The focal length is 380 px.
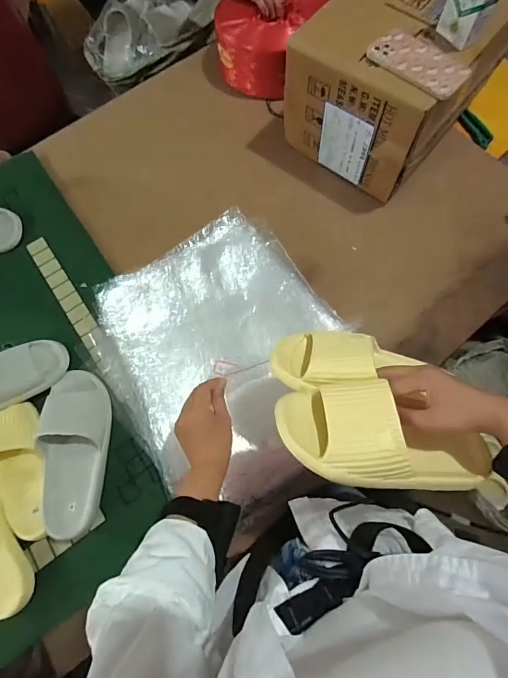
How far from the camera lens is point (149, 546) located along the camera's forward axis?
0.398 metres

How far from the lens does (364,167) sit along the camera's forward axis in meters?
0.738

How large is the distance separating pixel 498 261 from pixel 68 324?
84.5 centimetres

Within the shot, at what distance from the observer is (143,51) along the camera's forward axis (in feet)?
3.066

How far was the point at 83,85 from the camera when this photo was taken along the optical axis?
1569mm

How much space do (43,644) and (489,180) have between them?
1135 millimetres

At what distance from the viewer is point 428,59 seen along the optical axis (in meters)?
0.588

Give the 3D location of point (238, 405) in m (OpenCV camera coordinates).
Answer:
(-0.024, 0.107, 0.636)

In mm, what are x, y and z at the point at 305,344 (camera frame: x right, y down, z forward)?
(71, 6, 519)

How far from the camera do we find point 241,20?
0.804 metres

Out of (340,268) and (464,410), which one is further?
(340,268)

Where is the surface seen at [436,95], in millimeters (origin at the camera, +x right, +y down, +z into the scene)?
(282, -375, 566)

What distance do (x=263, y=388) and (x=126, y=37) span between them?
0.957 m

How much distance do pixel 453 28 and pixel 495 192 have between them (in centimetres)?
32.5

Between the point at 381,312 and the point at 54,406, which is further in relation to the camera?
the point at 381,312

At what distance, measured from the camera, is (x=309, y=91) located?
0.676m

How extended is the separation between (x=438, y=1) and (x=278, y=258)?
0.512 m

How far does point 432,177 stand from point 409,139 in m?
0.216

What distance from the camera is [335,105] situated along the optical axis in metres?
0.664

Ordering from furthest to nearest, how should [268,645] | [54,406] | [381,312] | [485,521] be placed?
[381,312]
[54,406]
[485,521]
[268,645]

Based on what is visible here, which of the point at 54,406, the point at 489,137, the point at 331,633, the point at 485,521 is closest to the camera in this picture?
the point at 331,633

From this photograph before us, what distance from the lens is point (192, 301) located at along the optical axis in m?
0.702
